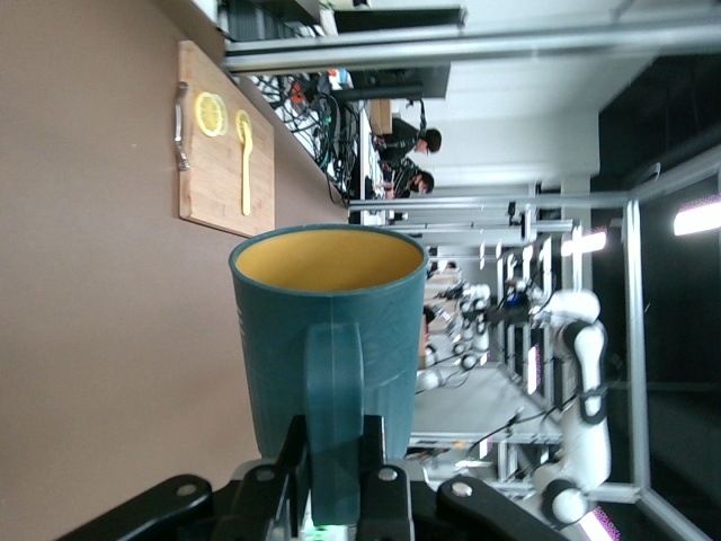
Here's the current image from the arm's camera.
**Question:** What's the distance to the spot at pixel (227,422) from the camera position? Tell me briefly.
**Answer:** Roughly 27.7 inches.

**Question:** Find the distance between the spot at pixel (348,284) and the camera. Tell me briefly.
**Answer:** Around 8.4 inches.

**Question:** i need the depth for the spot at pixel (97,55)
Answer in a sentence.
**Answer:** The spot at pixel (97,55) sits about 16.9 inches away.

